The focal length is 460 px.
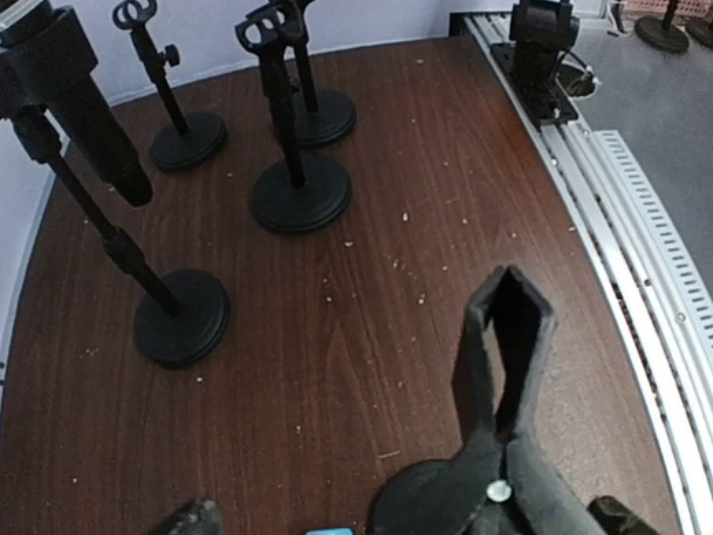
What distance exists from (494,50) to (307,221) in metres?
0.430

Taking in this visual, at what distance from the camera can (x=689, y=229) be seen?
44.6cm

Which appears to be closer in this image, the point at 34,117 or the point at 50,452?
the point at 34,117

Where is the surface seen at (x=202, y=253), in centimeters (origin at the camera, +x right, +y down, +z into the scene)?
(-17.6, -1.7, 50.7)

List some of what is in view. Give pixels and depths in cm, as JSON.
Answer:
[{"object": "black microphone", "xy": [30, 29], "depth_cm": 18.5}]

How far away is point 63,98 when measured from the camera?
0.726 ft

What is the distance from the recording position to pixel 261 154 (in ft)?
1.907

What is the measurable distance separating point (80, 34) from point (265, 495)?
1.209 feet

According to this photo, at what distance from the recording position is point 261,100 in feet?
2.121

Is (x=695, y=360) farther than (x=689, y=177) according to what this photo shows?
No

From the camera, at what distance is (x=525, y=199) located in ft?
1.621

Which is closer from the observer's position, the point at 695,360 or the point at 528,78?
the point at 695,360

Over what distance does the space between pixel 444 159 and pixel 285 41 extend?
259 millimetres

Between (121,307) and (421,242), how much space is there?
1.134 feet

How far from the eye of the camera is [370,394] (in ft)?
1.310

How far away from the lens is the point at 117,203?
575mm

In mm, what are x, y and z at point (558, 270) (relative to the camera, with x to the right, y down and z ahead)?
(206, 2, 441)

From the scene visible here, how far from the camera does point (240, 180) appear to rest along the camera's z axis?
1.839 feet
